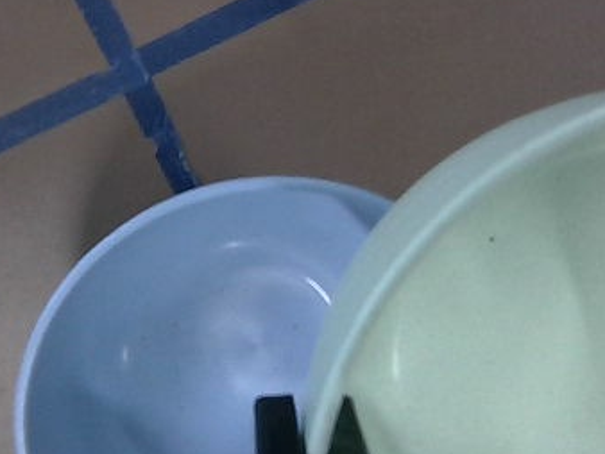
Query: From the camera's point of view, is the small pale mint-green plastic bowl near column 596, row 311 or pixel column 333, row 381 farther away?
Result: The small pale mint-green plastic bowl near column 596, row 311 is further.
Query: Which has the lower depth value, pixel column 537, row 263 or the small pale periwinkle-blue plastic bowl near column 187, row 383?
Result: It looks like pixel column 537, row 263 is nearer.
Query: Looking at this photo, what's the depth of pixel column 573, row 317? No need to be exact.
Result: Pixel column 573, row 317 sits about 19 centimetres away.
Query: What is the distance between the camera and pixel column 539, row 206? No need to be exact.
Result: 17 centimetres from the camera.
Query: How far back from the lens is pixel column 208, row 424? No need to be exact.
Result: Roughly 26 centimetres from the viewpoint.
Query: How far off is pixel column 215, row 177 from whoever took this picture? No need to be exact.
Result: About 26 centimetres.
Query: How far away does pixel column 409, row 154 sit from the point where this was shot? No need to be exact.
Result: It's about 27 centimetres away.
